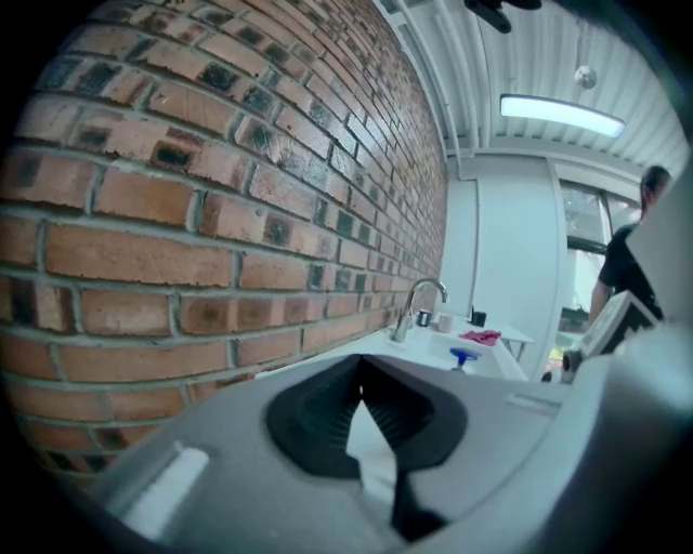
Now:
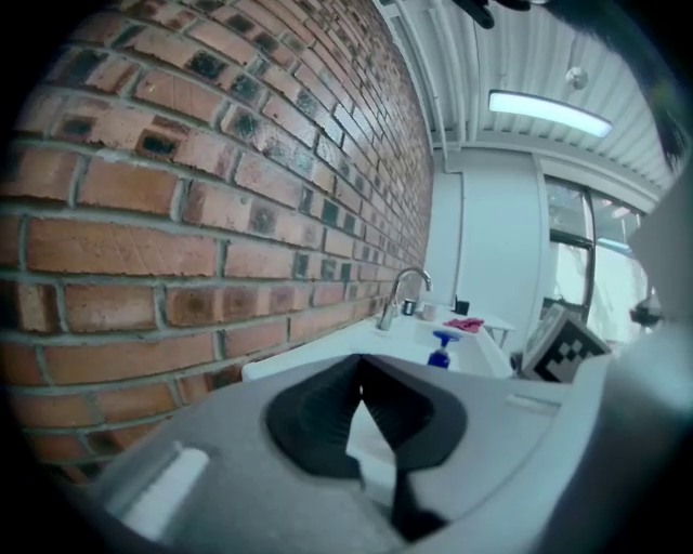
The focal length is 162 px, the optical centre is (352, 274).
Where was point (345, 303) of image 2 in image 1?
[359, 314]
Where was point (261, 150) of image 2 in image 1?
[275, 162]
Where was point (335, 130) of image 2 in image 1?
[348, 140]
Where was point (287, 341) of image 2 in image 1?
[300, 351]
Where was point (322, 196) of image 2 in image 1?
[336, 207]
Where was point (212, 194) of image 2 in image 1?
[227, 206]
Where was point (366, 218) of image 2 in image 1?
[381, 228]
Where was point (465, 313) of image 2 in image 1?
[481, 324]
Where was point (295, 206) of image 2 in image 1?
[309, 217]
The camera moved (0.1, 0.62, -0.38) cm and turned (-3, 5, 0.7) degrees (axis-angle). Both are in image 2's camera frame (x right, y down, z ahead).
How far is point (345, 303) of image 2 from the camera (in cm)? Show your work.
In image 1: (359, 314)
Lens distortion: small
Without the rotation = (359, 314) rotated by (3, -5, -0.7) degrees = (345, 305)
Parallax in y = 305 - 303 = 2 px, too small to triangulate
Depth ~ 45.5 cm
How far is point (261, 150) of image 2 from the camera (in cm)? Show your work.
In image 1: (275, 162)
Lens distortion: too large to triangulate
Depth ~ 18.4 cm
